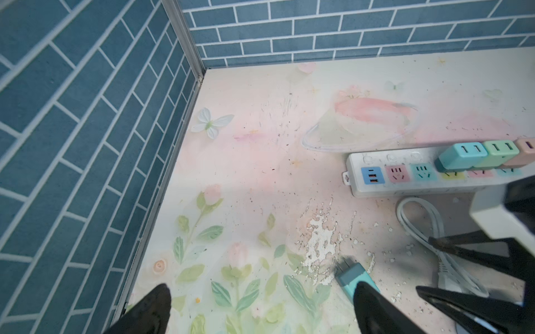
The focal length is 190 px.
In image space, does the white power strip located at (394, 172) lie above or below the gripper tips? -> Above.
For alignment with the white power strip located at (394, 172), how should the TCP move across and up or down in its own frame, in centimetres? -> 24.2 cm right / 5.5 cm down.
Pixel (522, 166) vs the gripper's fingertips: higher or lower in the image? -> Higher.
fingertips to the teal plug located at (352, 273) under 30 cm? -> Yes.
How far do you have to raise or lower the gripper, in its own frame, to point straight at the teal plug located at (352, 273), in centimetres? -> 15.9 cm down.
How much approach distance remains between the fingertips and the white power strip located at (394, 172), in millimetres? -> 245 mm.
